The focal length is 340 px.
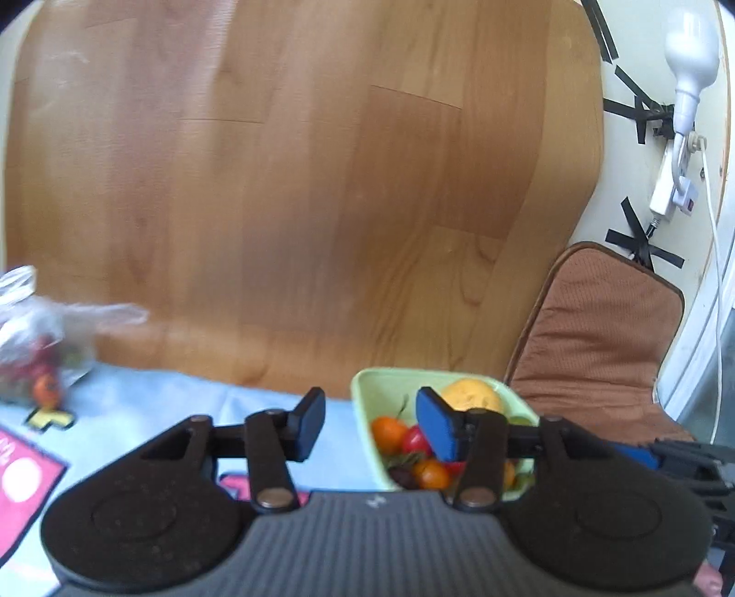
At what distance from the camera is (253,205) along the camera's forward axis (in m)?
0.299

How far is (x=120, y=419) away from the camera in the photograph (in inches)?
8.97

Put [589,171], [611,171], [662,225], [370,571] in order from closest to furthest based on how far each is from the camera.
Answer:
[370,571] < [589,171] < [611,171] < [662,225]

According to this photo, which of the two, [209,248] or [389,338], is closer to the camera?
[209,248]

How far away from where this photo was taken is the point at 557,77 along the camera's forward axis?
26.6 centimetres

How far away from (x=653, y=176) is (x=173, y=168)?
0.603 m

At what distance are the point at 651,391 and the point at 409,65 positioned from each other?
64.8cm

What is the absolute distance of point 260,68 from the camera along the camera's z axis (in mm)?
241

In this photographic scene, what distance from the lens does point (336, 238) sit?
32.4 cm

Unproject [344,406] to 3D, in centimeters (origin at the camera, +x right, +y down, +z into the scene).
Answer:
(-3.3, 9.4, 34.6)

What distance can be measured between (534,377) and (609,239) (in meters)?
0.217

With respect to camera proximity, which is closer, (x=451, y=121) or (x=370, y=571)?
(x=370, y=571)

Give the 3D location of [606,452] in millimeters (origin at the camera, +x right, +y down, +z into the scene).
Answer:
(59, 35, 68)

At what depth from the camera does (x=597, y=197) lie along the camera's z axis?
348 millimetres

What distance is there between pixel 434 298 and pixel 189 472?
336mm

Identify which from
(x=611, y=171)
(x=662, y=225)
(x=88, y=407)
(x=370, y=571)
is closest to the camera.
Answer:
(x=370, y=571)

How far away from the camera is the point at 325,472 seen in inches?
9.97

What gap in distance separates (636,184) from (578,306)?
7.91 inches

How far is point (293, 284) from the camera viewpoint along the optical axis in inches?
13.50

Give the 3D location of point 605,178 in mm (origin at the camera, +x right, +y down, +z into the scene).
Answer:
(292, -175, 339)

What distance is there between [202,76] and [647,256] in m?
0.608

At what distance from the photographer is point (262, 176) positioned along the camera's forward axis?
0.941 feet
